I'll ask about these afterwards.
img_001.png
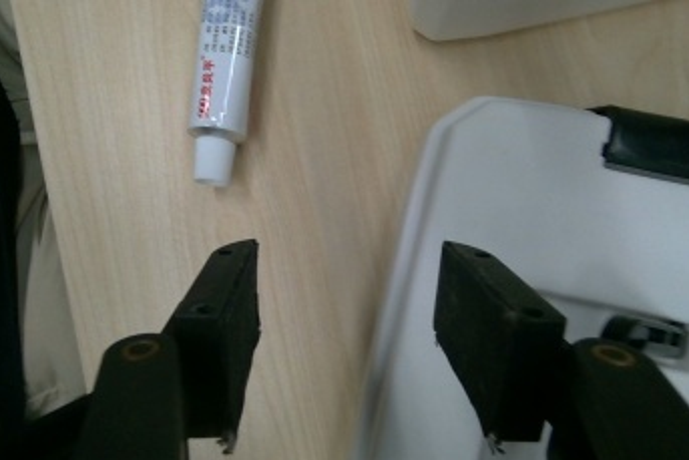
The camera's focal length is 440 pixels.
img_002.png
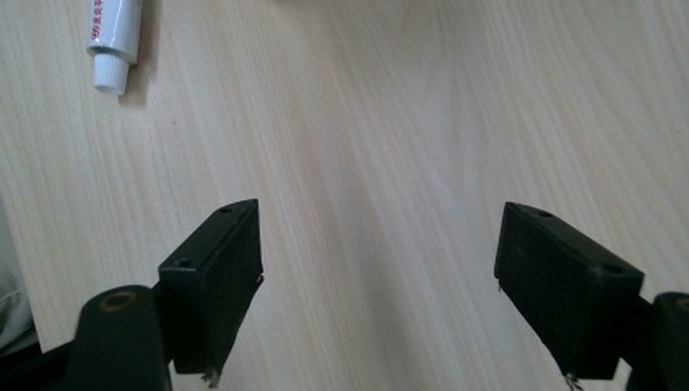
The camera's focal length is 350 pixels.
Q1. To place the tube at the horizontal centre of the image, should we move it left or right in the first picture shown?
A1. right

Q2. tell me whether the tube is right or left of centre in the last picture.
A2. left

